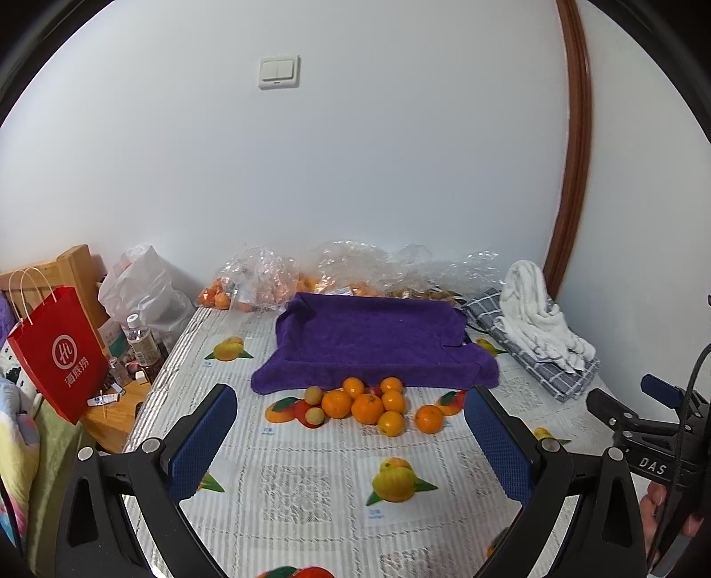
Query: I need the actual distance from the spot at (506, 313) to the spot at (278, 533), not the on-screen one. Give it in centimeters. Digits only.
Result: 57.9
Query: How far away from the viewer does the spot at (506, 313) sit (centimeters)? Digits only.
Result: 53.7
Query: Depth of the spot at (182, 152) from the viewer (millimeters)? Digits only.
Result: 484
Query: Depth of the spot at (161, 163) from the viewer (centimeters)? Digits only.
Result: 48.7
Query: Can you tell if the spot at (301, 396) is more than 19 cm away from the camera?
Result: Yes
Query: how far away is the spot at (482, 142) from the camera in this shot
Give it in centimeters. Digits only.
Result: 51.8
